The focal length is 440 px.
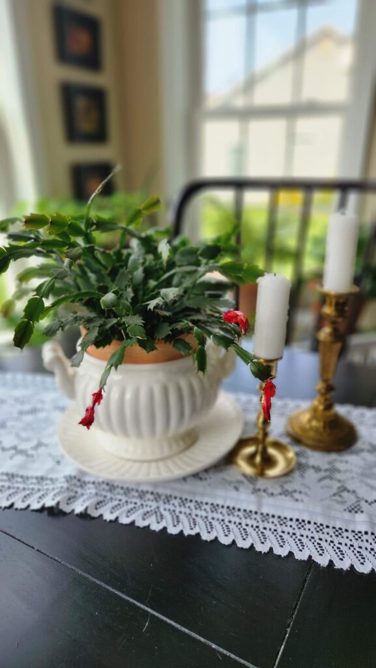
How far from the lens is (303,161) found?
7.42ft

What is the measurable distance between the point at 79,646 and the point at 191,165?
2432 mm

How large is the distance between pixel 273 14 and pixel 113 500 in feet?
7.85

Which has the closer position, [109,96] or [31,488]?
[31,488]

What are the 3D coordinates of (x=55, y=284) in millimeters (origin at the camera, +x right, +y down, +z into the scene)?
(-180, -67, 601)

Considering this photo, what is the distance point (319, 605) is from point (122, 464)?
0.29m

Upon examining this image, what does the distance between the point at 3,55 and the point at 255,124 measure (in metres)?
1.21

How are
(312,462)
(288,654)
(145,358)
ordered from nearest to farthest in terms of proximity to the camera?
(288,654)
(145,358)
(312,462)

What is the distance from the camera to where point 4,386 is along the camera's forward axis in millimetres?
874

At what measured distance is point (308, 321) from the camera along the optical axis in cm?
225

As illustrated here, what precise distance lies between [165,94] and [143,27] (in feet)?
1.11

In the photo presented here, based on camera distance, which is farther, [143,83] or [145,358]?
[143,83]

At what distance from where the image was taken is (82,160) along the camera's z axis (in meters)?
2.26

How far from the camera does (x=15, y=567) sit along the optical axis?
1.61ft

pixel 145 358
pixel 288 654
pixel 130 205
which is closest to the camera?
pixel 288 654

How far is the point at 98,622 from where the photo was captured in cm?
43

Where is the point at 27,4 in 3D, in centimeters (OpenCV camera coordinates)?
(-67, -137, 184)

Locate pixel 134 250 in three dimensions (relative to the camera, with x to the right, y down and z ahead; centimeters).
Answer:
(-7, -12, 62)

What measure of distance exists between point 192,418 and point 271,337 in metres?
0.16

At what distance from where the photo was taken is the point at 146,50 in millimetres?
2301

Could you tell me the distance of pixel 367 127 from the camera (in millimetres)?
2062

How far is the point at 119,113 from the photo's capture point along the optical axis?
2457mm

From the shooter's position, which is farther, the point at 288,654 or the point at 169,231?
the point at 169,231
